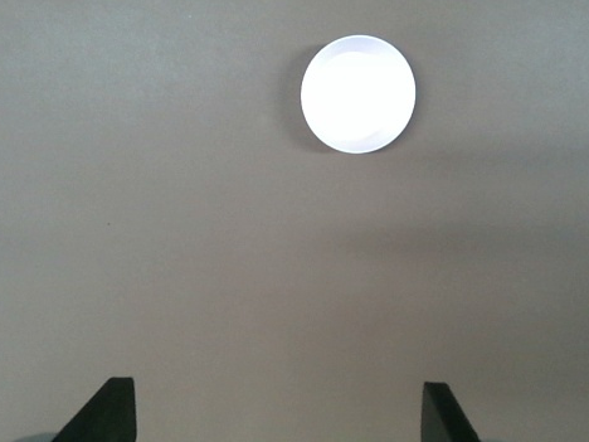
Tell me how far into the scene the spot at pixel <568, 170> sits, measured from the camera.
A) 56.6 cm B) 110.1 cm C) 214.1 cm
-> A
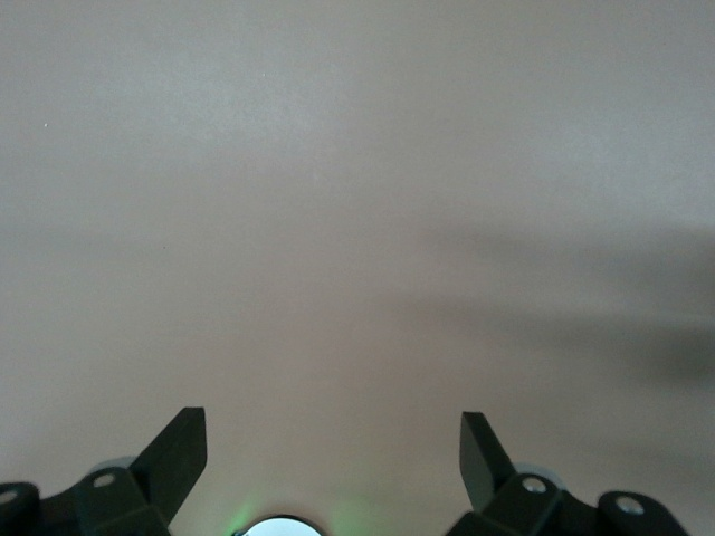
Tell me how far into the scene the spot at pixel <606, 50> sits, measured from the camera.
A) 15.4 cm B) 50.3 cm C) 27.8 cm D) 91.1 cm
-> B
